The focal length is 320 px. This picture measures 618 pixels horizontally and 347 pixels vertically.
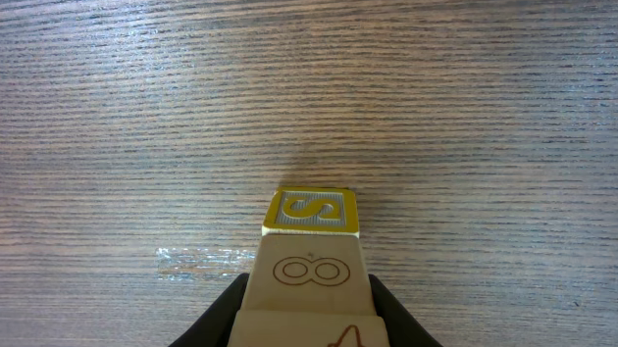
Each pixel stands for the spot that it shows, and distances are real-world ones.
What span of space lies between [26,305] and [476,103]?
226 millimetres

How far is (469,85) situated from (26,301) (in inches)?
8.80

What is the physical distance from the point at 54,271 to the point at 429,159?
0.176 m

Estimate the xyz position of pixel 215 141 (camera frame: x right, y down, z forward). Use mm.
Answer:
(-35, -12, 119)

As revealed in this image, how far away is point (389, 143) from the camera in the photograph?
0.377 feet

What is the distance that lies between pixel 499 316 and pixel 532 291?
0.018 m

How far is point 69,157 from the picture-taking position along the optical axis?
125mm

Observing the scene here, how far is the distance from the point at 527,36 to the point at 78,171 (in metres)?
0.169

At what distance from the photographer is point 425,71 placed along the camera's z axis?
104 millimetres

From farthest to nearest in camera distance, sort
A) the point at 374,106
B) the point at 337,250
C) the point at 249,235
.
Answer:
the point at 249,235, the point at 374,106, the point at 337,250

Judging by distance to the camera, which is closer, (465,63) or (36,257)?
(465,63)

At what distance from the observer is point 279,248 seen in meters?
0.090

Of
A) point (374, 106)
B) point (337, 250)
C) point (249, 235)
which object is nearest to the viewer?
point (337, 250)

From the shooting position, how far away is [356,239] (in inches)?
3.71

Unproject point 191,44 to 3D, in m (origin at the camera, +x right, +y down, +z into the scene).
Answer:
(-0.039, -0.043, 0.106)

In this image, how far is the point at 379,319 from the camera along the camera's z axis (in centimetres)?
6.7

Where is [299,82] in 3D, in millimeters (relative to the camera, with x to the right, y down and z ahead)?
(-3, -31, 108)

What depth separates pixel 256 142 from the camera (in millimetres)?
118

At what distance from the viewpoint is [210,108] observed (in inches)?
4.48

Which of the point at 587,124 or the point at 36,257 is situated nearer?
the point at 587,124

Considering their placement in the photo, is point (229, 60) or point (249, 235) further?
point (249, 235)

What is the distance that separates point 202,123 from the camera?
4.57 inches

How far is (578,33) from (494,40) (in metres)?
0.025
